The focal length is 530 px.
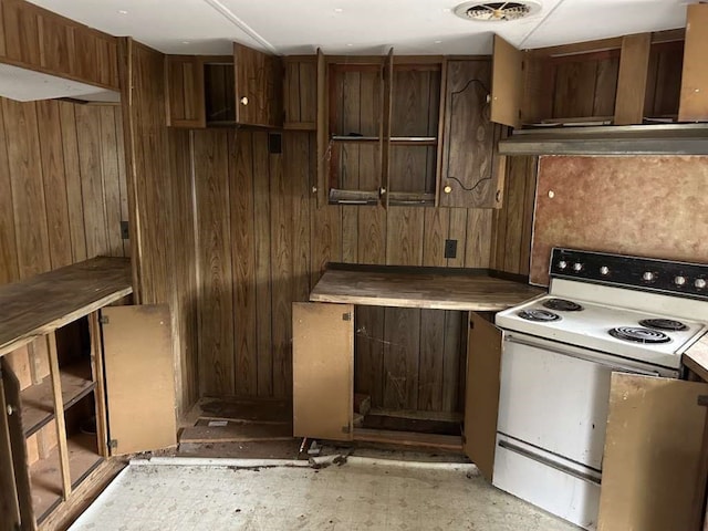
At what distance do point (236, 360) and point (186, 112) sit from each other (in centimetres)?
148

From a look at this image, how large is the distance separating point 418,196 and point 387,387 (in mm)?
1168

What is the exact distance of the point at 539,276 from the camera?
9.07ft

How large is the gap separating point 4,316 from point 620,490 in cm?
241

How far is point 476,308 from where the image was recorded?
246cm

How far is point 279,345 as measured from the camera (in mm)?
3246

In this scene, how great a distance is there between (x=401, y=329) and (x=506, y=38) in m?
1.63

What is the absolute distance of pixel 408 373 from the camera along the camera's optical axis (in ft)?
10.4

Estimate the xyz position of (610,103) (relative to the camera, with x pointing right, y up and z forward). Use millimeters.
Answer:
(1142, 723, 2379)

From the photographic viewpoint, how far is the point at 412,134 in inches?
113

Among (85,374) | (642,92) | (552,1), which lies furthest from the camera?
(85,374)

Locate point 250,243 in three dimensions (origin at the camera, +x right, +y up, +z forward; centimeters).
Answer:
(-61, 13, 314)

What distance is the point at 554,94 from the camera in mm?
2553

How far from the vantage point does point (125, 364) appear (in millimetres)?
2557

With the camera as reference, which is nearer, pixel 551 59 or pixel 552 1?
pixel 552 1

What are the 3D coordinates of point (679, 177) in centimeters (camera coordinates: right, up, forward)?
(140, 38, 229)

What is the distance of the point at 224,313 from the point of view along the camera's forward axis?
3.25 m

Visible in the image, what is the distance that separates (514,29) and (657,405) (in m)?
1.53

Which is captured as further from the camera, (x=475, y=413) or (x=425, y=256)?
(x=425, y=256)

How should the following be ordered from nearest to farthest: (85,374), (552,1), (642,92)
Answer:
(552,1) → (642,92) → (85,374)

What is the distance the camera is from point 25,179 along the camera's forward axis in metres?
2.60

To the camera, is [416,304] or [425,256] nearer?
[416,304]

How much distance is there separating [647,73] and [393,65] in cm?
115
